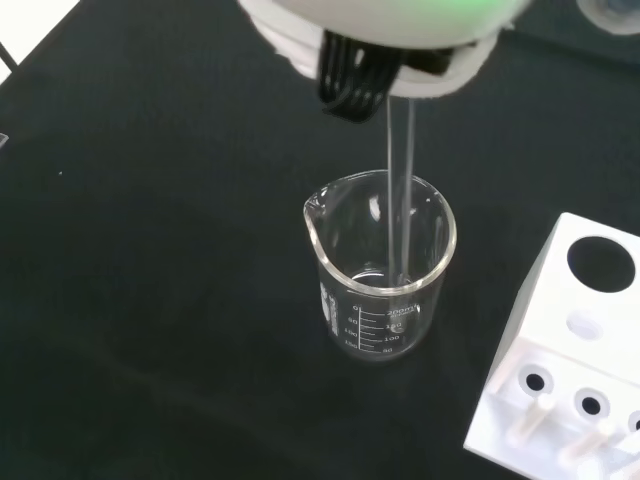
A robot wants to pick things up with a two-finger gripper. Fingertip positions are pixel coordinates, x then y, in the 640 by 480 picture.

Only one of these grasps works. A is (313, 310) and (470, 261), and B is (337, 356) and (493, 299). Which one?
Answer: A

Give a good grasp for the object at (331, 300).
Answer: [[289, 248], [465, 263]]

